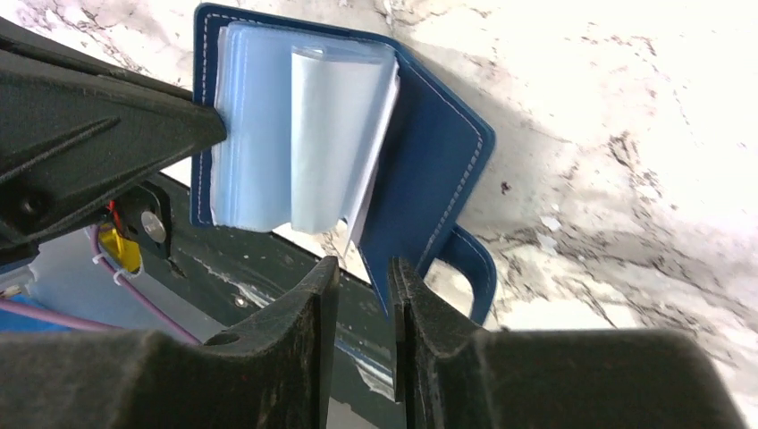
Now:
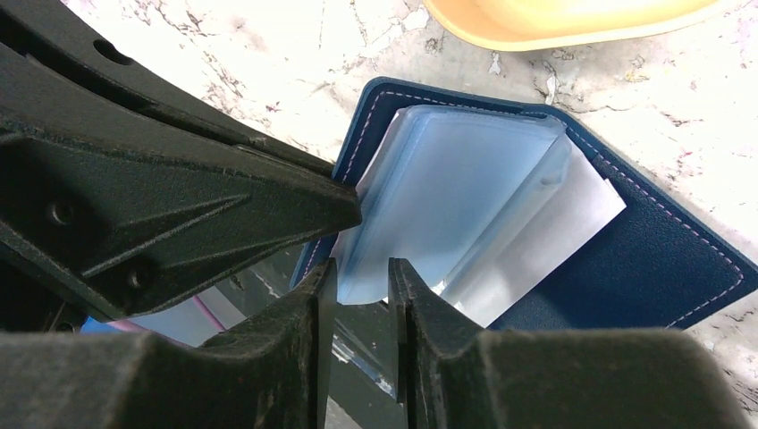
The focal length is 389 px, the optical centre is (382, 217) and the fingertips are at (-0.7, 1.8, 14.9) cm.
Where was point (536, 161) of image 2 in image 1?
[374, 83]
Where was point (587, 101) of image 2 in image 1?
[416, 12]
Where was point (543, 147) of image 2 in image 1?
[375, 70]
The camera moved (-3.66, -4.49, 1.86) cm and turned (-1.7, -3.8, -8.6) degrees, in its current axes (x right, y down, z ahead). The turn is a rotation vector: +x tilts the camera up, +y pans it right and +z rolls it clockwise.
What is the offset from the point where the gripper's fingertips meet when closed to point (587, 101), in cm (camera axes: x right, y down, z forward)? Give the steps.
In image 1: (416, 12)
Lens distortion: small
With the camera's turn undone = (416, 12) rotated by (1.7, 3.8, 8.6) degrees = (475, 4)
Disparity in x = 475 − 587 = -112 px
Pixels from centre = 475 − 382 = 93 px
Depth = (focal length × move right − pixels from centre × move ahead) / disparity = (389 × (-3.66) − 93 × 1.86) / (-112) = (-1423.74 − 172.98) / (-112) = -1596.72 / (-112) = 14.3 cm
Right of the camera = (x − centre x) × depth / focal length = (587 − 382) × 14.3 / 389 = 7.5 cm
Down from the camera = (y − centre y) × depth / focal length = (101 − 217) × 14.3 / 389 = -4.3 cm
Offset = (right, down, depth) − fingertips = (7.5, -4.3, 14.3) − (-0.7, 1.8, 14.9) = (8.2, -6.1, -0.6) cm
If I closed now, would that point be between the fingertips? no
